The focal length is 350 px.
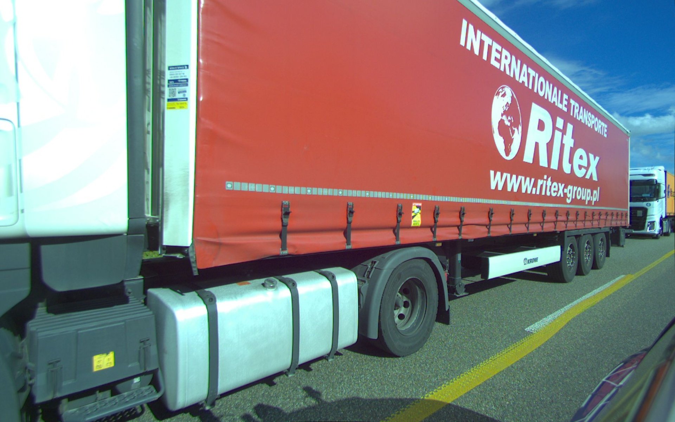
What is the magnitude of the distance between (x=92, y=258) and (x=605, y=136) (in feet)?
35.4

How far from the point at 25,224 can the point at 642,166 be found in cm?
2639

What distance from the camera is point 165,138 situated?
204 cm

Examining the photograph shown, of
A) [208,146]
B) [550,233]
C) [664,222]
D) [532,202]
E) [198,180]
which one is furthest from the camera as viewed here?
[664,222]

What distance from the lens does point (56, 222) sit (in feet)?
5.68

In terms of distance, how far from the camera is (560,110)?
636 centimetres

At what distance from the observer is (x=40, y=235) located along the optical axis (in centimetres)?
171

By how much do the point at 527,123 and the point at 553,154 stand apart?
1132mm

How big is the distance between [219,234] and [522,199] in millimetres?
4844

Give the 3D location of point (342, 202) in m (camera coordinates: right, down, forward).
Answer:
(0.09, -0.04, 3.43)

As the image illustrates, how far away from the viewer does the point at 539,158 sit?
5763 millimetres

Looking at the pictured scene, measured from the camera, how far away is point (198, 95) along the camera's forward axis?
223 centimetres

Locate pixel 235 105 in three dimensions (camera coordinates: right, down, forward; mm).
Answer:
(-633, -636, 2275)

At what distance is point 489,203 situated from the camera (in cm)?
505

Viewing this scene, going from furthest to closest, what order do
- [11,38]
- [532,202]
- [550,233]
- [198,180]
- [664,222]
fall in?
[664,222] → [550,233] → [532,202] → [198,180] → [11,38]

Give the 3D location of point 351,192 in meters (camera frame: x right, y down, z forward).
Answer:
(0.15, -0.11, 2.90)

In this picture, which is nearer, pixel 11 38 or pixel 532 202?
pixel 11 38

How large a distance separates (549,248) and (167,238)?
6502 millimetres

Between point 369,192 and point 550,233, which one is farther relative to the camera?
point 550,233

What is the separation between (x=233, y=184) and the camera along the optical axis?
2773 millimetres

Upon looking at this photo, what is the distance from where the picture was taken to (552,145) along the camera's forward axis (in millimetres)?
6158

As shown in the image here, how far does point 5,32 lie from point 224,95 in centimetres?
103

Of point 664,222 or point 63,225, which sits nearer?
point 63,225
